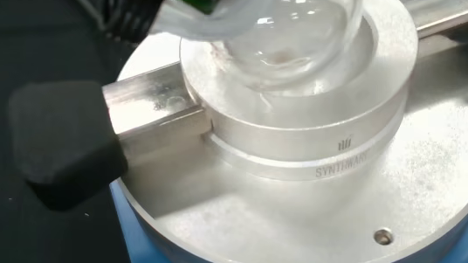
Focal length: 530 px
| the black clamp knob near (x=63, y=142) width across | 3.0cm |
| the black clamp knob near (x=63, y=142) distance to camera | 16.3cm |
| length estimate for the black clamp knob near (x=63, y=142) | 4.2cm |
